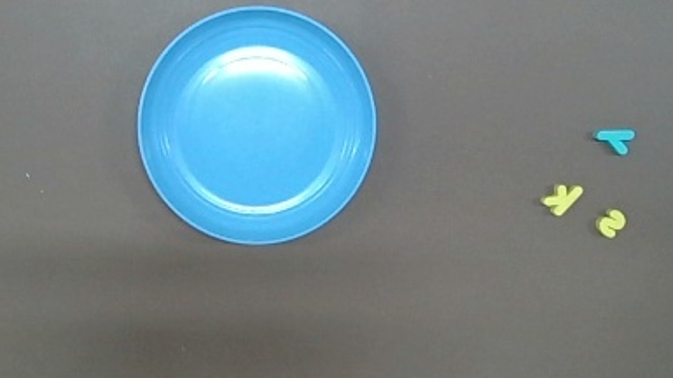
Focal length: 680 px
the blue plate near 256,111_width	196 mm.
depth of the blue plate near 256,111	578 mm.
